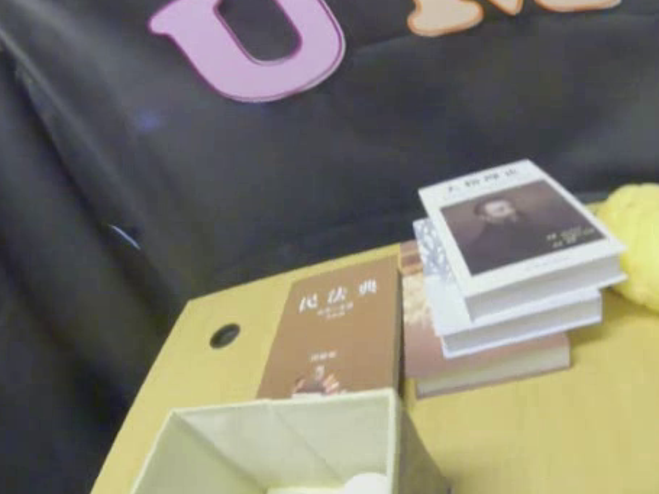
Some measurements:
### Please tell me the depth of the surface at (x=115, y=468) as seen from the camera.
Looks like 57.0 cm.

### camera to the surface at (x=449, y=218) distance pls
Looks like 56.9 cm.

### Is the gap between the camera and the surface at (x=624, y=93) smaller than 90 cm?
yep

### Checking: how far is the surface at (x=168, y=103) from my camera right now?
It's 83.2 cm away.

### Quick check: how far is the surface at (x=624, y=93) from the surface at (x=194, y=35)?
roughly 72.4 cm

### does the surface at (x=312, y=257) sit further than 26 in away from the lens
yep

